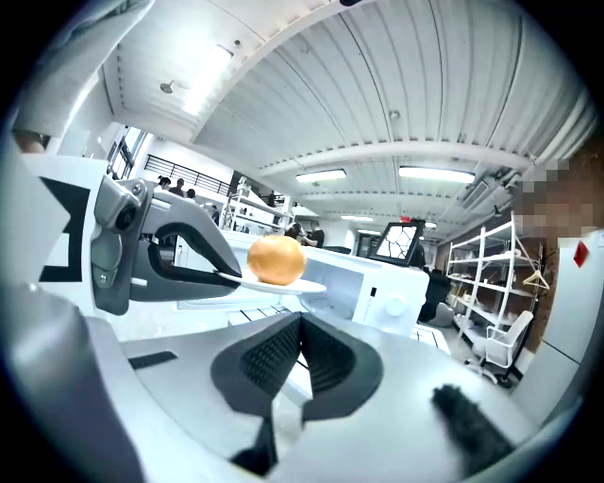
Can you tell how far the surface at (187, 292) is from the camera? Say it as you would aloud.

ten centimetres

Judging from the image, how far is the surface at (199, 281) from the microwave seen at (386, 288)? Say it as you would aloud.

thirty-one centimetres

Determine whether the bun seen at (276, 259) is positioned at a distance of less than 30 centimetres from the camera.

yep

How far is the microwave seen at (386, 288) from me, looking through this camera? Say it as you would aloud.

twenty-six centimetres

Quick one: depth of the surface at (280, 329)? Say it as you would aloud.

eight centimetres

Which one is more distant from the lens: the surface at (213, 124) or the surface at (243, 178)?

the surface at (243, 178)

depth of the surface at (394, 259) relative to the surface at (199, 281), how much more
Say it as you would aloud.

twenty-one centimetres

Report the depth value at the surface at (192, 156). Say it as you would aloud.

three hundred twenty centimetres

